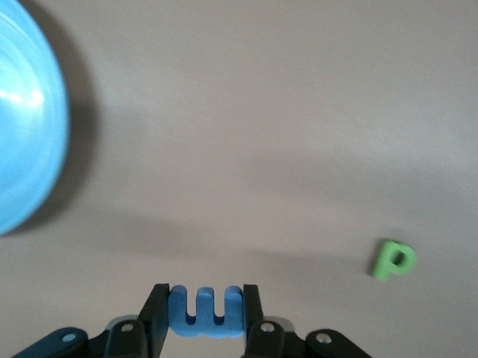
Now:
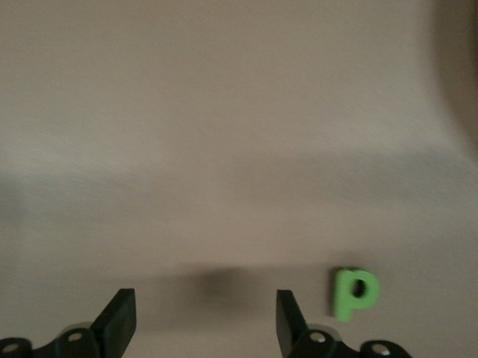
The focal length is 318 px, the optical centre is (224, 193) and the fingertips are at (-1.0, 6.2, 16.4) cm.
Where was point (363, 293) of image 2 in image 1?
[401, 262]
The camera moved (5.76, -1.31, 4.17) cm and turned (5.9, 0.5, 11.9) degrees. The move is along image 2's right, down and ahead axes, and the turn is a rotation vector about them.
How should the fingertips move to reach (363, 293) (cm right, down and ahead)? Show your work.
Same point in image 1: (401, 262)
Lens distortion: small
Corrected for the turn = (401, 262) rotated by (-5.9, -0.5, -11.9) degrees = (415, 258)
Disparity in x = 415 - 363 = 52 px
Pixels from centre = 415 - 224 = 191 px
Depth = (focal length * move right - pixels from centre * move ahead) / disparity = (318 * 5.76 - 191 * 4.17) / 52 = (1831.68 - 796.47) / 52 = 1035.21 / 52 = 19.9 cm
Right of the camera = (x - centre x) * depth / focal length = (363 - 224) * 19.9 / 318 = 8.7 cm
Down from the camera = (y - centre y) * depth / focal length = (293 - 193) * 19.9 / 318 = 6.3 cm
From the fingertips = (right, down, depth) - fingertips = (8.7, 6.3, 19.9) - (-1.0, 6.2, 16.4) = (9.7, 0.1, 3.5) cm
Between the fingers? no
